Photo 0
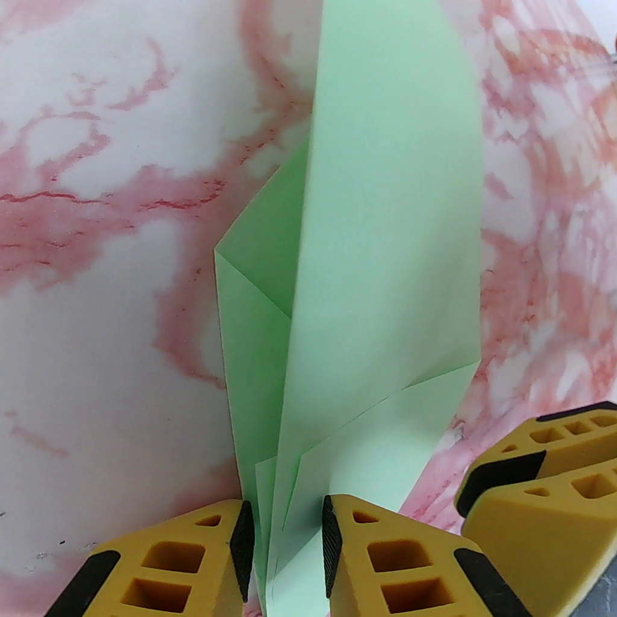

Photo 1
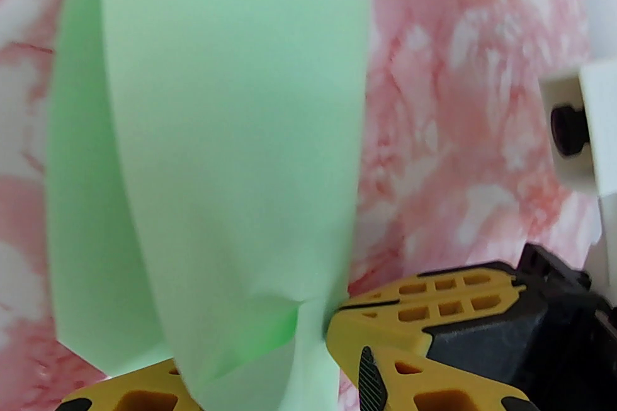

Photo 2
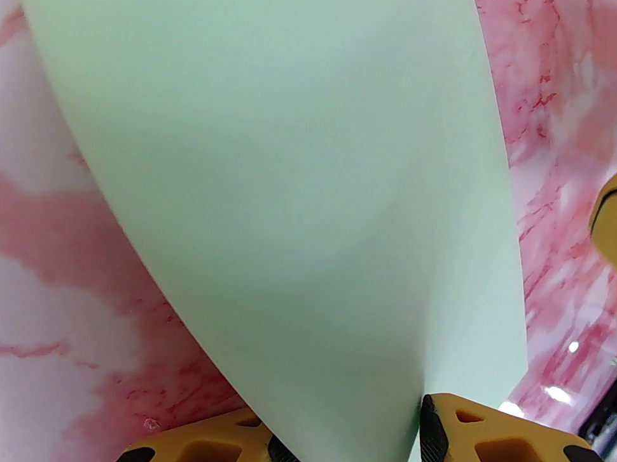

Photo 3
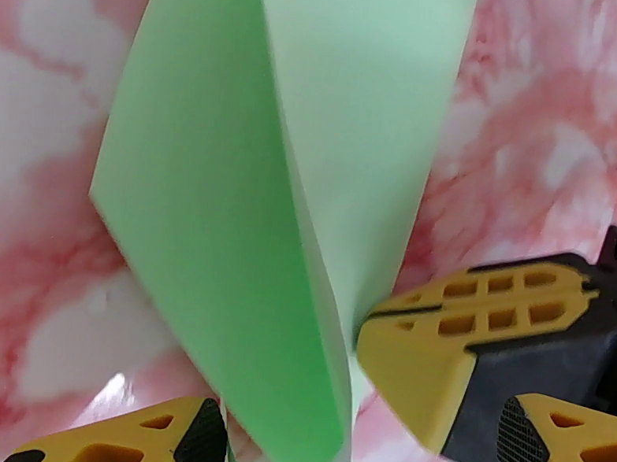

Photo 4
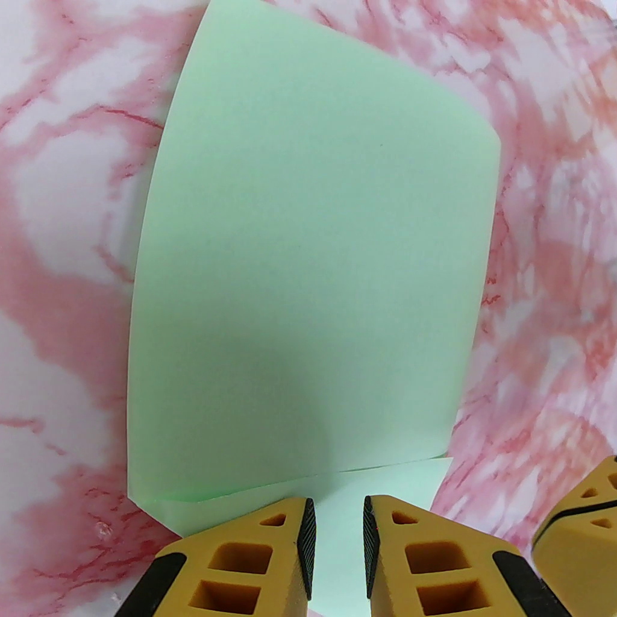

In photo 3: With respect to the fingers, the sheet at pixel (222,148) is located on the left.
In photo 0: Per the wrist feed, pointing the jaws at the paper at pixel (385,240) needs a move up.
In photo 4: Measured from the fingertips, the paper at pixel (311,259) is 6 centimetres away.
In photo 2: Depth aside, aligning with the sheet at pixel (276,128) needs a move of 1 centimetre to the left and 6 centimetres up.
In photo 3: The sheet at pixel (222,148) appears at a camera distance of 11 centimetres.
